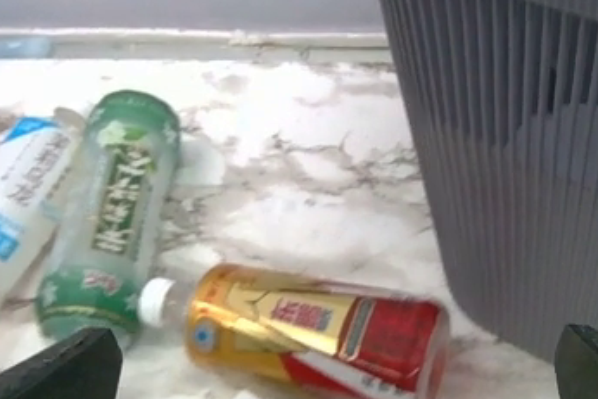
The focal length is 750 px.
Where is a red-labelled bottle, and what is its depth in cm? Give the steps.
Location: (343, 341)
Opposite edges: (282, 382), (303, 277)
Apparent span = sqrt((303 - 282)^2 + (382 - 277)^2) = 107 px
Real span: about 5.9 cm
Depth = focal length * real span / apparent span = 750 * 5.9 / 107 = 41.4 cm
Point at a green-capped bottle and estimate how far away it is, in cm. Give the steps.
Location: (104, 249)
Opposite edges: (64, 207), (158, 229)
Apparent span = sqrt((158 - 64)^2 + (229 - 207)^2) = 97 px
Real span: about 6.0 cm
Depth = focal length * real span / apparent span = 750 * 6.0 / 97 = 46.4 cm
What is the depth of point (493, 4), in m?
0.22
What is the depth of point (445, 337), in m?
0.42
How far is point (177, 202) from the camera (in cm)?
54.4
